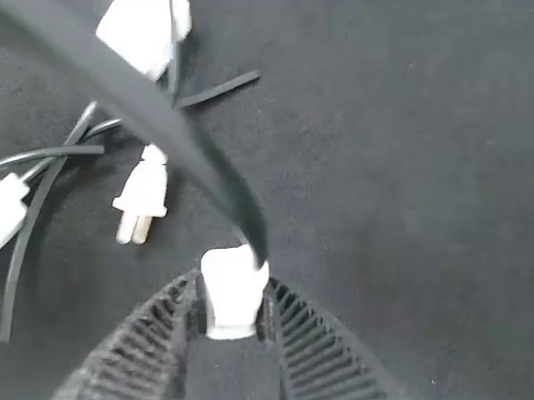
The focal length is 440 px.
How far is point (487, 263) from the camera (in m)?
0.220
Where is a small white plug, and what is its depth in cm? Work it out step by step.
Pixel: (142, 200)
Edge pixels: (124, 187), (166, 211)
Size in the image = √((166 − 124)² + (211 − 187)²) = 48 px
Actual size ≈ 2.1 cm
Depth = focal length × actual size ÷ size in the image = 440 × 2.1 ÷ 48 = 19.2 cm
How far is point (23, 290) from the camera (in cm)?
20.8
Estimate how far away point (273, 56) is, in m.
0.233
